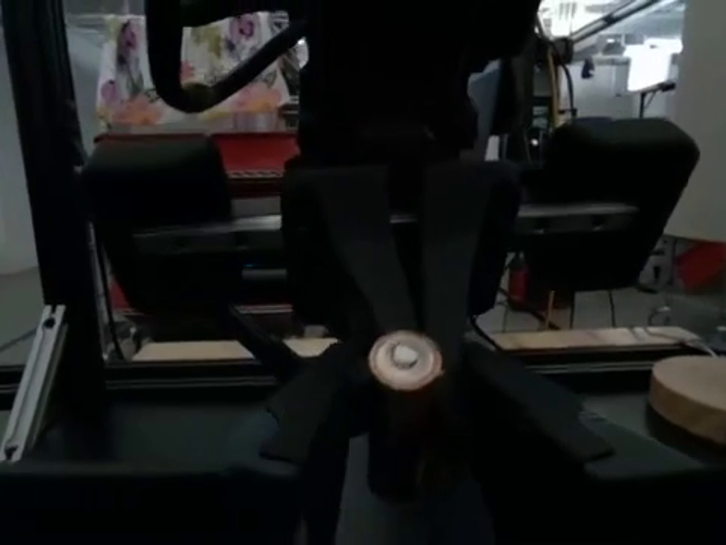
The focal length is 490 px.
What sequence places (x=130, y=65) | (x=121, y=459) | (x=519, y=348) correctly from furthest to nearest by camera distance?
(x=130, y=65)
(x=519, y=348)
(x=121, y=459)

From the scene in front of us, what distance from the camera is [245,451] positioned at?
6.0cm

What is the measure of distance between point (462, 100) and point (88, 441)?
1.384 feet

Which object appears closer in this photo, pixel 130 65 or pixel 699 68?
pixel 699 68

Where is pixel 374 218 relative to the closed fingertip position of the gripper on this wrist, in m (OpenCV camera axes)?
(-0.006, -0.034, 0.026)

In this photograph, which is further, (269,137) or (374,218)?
(269,137)

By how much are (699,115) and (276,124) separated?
2.15 m

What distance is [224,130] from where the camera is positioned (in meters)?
2.33

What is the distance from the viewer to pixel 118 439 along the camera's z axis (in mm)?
420

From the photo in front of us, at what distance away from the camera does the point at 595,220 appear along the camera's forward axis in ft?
0.54

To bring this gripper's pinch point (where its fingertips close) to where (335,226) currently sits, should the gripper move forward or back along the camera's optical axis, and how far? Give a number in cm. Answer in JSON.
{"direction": "forward", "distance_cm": 2.3}

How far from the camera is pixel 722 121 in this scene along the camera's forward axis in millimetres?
386

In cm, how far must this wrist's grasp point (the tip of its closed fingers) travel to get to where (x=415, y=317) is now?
1.4

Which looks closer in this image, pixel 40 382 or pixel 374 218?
pixel 374 218

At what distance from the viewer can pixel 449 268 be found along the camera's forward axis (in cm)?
13.0

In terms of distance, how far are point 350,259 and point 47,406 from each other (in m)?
0.43

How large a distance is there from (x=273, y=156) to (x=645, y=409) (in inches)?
83.26

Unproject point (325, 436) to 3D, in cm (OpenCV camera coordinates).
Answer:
(-0.6, 2.5, 7.5)

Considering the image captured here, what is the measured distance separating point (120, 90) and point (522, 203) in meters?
2.51

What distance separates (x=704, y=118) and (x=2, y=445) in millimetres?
629

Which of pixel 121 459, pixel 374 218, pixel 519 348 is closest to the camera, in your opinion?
pixel 374 218

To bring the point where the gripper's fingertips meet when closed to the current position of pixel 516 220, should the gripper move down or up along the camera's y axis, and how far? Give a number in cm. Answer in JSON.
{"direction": "up", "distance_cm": 3.6}

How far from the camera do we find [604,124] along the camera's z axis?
157mm

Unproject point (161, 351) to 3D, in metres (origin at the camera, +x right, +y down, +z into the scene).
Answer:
(-0.263, 0.103, 0.633)

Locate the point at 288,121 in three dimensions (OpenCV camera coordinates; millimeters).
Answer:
(-360, -720, 2356)

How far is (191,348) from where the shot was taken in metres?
0.64

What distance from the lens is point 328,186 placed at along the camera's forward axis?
13.7cm
